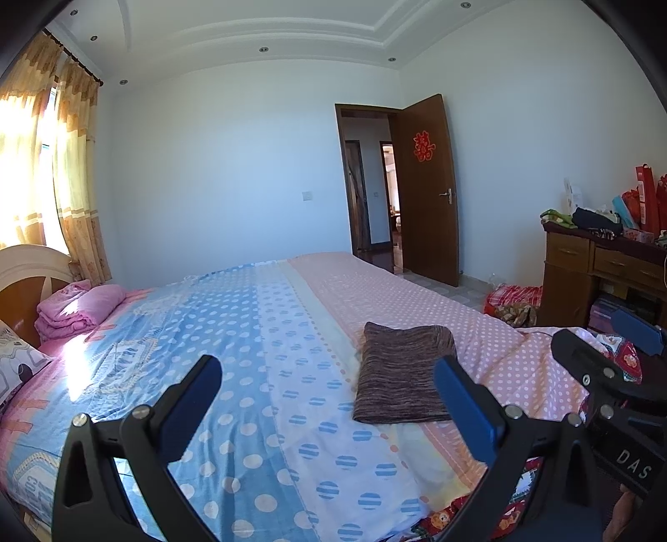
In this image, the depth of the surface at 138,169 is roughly 1.9 metres.
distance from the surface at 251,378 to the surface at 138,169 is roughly 2.7 metres
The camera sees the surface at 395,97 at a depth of 2.5 metres.
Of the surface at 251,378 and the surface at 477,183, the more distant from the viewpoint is the surface at 477,183.
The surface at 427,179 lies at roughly 2.5 metres from the camera.
